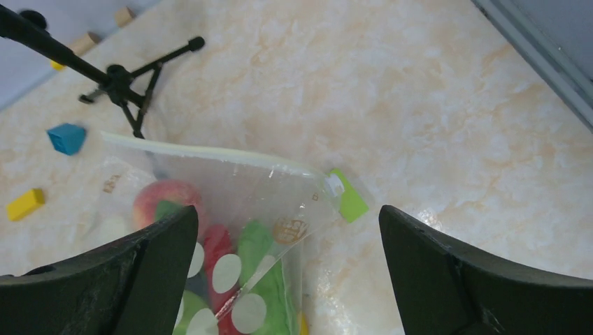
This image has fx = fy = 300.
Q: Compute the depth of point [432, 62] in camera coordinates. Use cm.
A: 32.9
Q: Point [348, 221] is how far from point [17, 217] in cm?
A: 45.4
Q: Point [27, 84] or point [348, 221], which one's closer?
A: point [348, 221]
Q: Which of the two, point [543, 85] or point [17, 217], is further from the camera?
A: point [17, 217]
